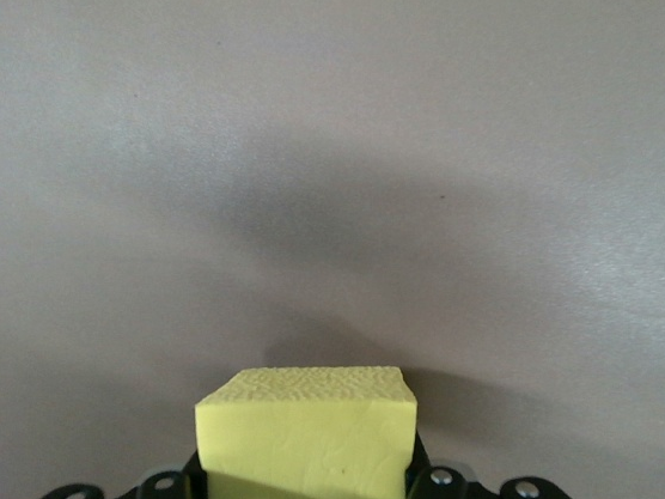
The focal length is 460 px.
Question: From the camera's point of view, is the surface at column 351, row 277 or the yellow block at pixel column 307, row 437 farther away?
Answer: The surface at column 351, row 277

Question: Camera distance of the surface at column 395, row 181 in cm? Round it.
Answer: 19 cm

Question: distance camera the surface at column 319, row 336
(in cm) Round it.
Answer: 20 cm

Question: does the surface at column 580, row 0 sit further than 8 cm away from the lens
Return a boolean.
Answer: True

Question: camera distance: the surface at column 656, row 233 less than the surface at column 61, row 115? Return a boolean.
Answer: True

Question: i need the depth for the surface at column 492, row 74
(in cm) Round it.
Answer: 17 cm

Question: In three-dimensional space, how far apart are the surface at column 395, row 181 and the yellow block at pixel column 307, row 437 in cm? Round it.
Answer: 11 cm

